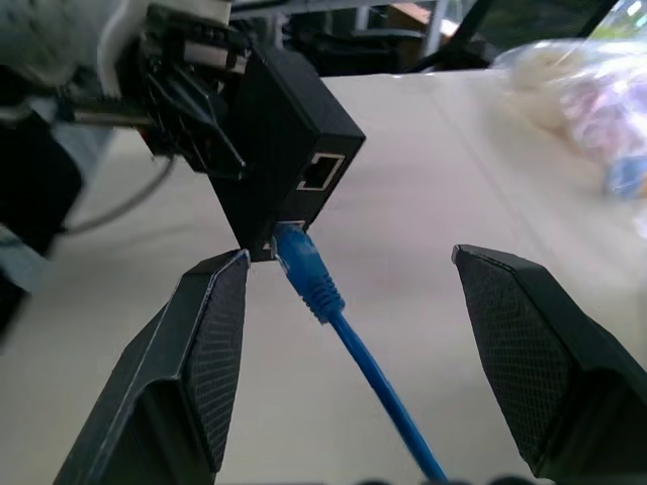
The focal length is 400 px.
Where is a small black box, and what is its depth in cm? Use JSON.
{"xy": [288, 126], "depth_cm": 11.9}
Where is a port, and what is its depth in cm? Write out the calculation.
Pixel: (317, 177)
Opposite edges: (309, 190), (332, 153)
Apparent span = sqrt((332 - 309)^2 + (190 - 153)^2) = 44 px
True span ≈ 1.4 cm
Distance from the camera = focal length * true span / apparent span = 400 * 1.4 / 44 = 12.7 cm
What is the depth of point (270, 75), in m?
0.123
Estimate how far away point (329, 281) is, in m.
0.114
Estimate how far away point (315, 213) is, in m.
0.134
